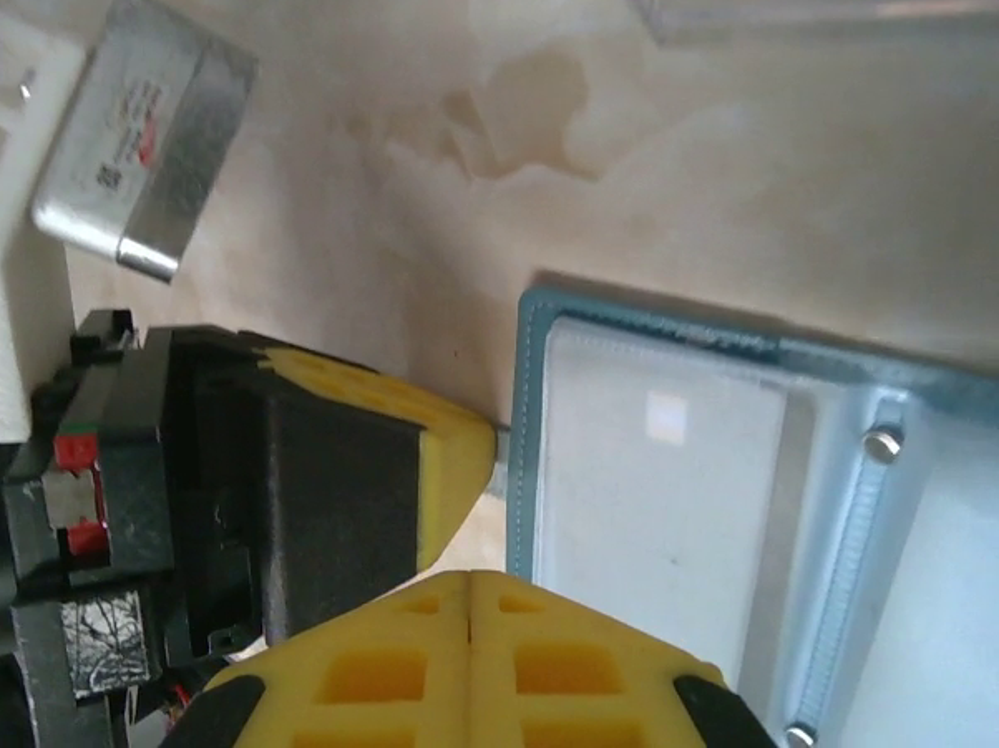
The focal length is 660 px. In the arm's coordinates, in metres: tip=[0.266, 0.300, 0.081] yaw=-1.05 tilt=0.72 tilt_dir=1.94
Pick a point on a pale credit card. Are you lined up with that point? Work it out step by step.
Pale credit card: at (651, 500)
Spot straight below the gripper: (662, 448)
Gap right in the picture ~ -0.001 m
Gap up in the picture ~ -0.013 m
Picture right, in the arm's axes = (cos(yaw), sin(yaw)) = (cos(-1.05), sin(-1.05)) = (0.498, -0.867)
Picture up, in the arm's axes = (-sin(yaw), cos(yaw)) = (0.867, 0.498)
Move = gap right * picture right + gap up * picture up = -0.001 * (0.498, -0.867) + (-0.013) * (0.867, 0.498) = (-0.012, -0.006) m
New position = tip + move = (0.266, 0.300) + (-0.012, -0.006) = (0.254, 0.294) m
Length of the move = sqrt((-0.012)**2 + (-0.006)**2) = 0.013 m
Lined up (within 0.02 m)? 0.013 < 0.02, so yes
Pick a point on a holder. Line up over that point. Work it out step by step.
Holder: at (528, 382)
Spot straight below the gripper: (662, 448)
Gap right in the picture ~ -0.036 m
Gap up in the picture ~ 0.005 m
Picture right, in the arm's axes = (cos(yaw), sin(yaw)) = (cos(-1.05), sin(-1.05)) = (0.498, -0.867)
Picture up, in the arm's axes = (-sin(yaw), cos(yaw)) = (0.867, 0.498)
Move = gap right * picture right + gap up * picture up = -0.036 * (0.498, -0.867) + 0.005 * (0.867, 0.498) = (-0.014, 0.034) m
New position = tip + move = (0.266, 0.300) + (-0.014, 0.034) = (0.252, 0.334) m
Length of the move = sqrt((-0.014)**2 + 0.034**2) = 0.037 m
Already lined up (within 0.02 m)? 0.037 >= 0.02, so no
